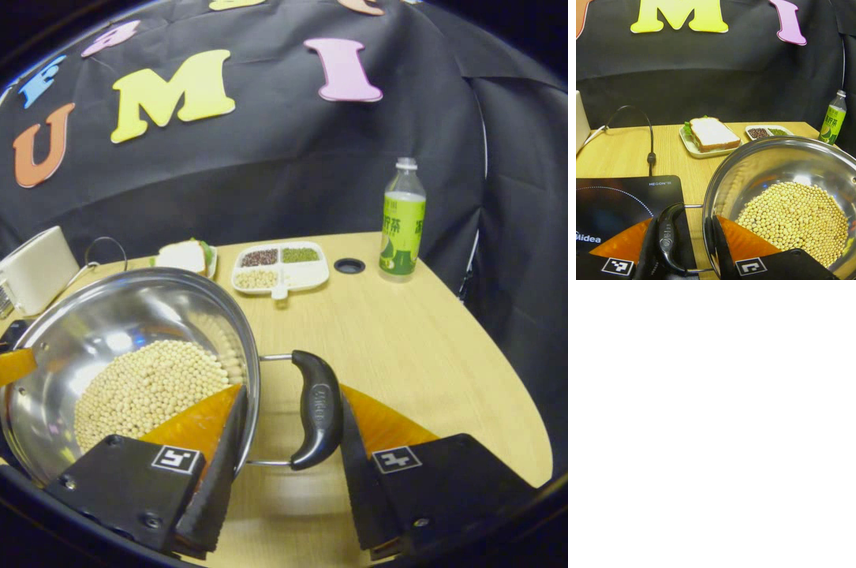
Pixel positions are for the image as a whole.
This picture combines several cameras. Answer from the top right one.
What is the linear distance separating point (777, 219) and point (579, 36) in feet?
2.442

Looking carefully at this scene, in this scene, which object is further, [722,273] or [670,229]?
[670,229]

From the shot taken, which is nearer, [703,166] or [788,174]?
[788,174]

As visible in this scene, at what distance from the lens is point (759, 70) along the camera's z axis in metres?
0.588

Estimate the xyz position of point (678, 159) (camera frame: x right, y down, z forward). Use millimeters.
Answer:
(-80, 48, 361)

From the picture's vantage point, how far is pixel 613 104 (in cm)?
48.5

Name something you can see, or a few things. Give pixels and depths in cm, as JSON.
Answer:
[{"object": "steel pot", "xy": [787, 165], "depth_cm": 24.7}, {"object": "black induction cooktop", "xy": [590, 213], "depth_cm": 15.2}, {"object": "plate", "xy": [697, 154], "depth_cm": 36.2}]

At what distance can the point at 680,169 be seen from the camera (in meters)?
0.328

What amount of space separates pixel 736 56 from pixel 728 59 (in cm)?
3.2

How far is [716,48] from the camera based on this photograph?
51.3 cm

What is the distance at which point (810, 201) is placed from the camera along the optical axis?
224 millimetres

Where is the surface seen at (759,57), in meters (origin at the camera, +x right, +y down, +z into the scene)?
(0.173, -0.347, 0.563)

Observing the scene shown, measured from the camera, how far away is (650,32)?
0.420 meters

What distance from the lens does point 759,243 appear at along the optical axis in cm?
8.7

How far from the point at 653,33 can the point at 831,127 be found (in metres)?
0.630

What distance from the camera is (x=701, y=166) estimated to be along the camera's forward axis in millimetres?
345

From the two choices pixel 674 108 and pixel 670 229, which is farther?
pixel 674 108

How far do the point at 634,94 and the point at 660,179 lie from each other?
402 millimetres
